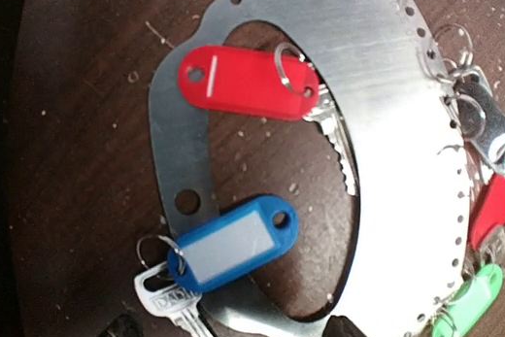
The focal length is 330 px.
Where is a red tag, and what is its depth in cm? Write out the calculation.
Location: (232, 80)
Edges: (178, 72), (317, 92)
Apparent span = √((317 - 178)² + (92 - 72)²) = 140 px
Real span ≈ 4.8 cm
Depth = focal length × real span / apparent span = 330 × 4.8 / 140 = 11.3 cm
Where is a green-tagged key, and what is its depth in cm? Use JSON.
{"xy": [478, 293], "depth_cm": 11.4}
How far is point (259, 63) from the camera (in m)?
0.106
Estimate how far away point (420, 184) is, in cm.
11.1
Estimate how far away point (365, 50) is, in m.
0.109
